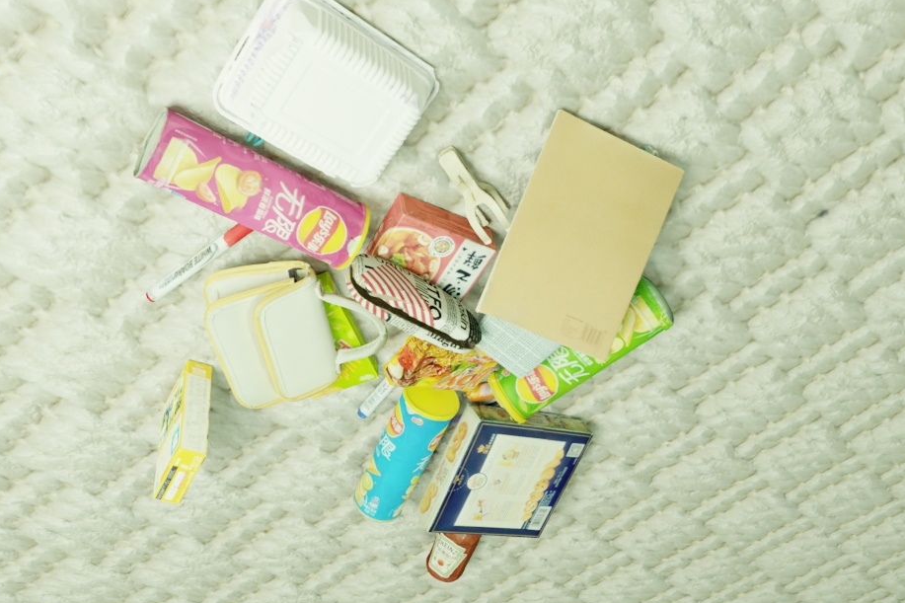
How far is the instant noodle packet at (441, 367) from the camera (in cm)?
104.2
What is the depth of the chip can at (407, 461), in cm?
113.9
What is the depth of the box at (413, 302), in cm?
91.7
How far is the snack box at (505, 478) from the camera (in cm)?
117.8
